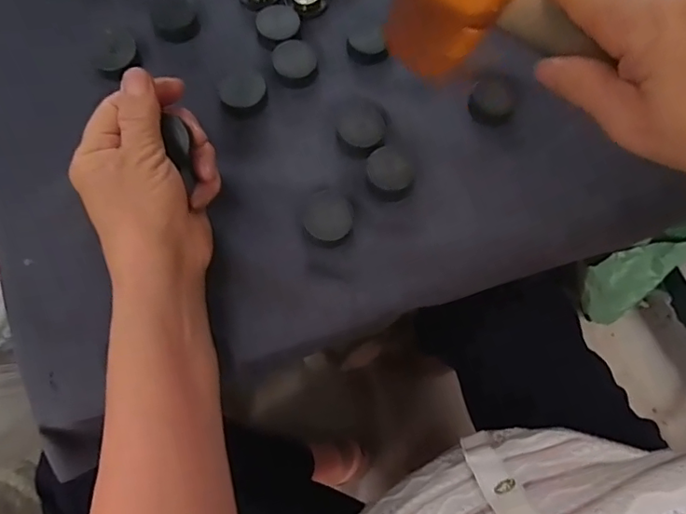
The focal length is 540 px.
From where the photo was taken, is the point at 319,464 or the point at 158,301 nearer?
the point at 158,301

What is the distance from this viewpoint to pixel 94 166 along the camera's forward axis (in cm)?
29.3

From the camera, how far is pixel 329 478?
0.67 m

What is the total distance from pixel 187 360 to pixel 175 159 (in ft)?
0.37

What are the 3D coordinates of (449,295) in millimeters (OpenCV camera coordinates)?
(69, 25, 348)

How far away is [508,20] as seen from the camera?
25.9cm

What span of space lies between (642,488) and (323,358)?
0.58 m

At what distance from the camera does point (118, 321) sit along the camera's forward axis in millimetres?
281

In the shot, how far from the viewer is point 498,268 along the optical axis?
356mm

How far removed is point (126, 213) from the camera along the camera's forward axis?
0.28 metres

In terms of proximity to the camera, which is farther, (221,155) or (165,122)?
(221,155)

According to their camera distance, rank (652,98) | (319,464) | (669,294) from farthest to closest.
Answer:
(669,294), (319,464), (652,98)

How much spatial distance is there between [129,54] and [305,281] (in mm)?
217

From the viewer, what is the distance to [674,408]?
808mm

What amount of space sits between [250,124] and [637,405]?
0.73 meters

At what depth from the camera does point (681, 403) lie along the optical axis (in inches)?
32.55

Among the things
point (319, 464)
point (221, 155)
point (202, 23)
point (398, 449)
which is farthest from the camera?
point (398, 449)

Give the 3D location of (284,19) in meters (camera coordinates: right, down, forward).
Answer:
(-0.044, -0.180, 0.405)

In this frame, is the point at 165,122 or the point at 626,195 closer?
the point at 165,122

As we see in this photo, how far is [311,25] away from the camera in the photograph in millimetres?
415

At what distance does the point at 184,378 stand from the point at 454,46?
8.88 inches

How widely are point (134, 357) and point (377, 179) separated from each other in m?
0.18

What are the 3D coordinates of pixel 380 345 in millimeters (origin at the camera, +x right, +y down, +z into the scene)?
(58, 137, 828)
